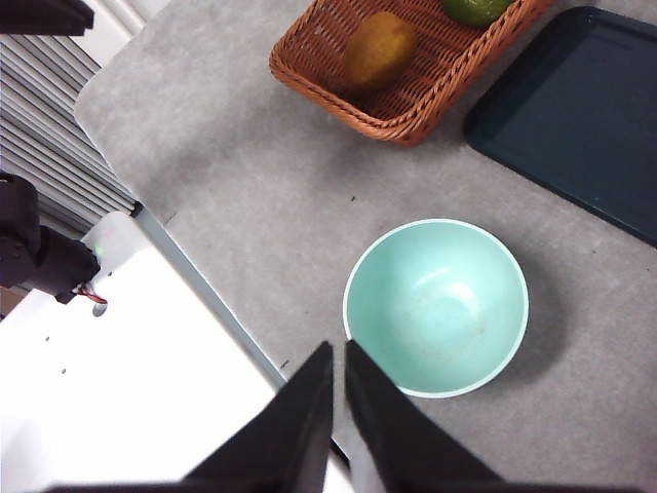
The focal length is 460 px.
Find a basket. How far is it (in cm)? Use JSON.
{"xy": [412, 113], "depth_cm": 36.0}
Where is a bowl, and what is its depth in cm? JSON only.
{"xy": [436, 300], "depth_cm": 35.9}
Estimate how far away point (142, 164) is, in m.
0.563
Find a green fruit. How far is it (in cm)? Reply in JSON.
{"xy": [485, 15], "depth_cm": 40.8}
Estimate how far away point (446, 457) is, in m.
0.071
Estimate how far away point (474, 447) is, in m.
0.310
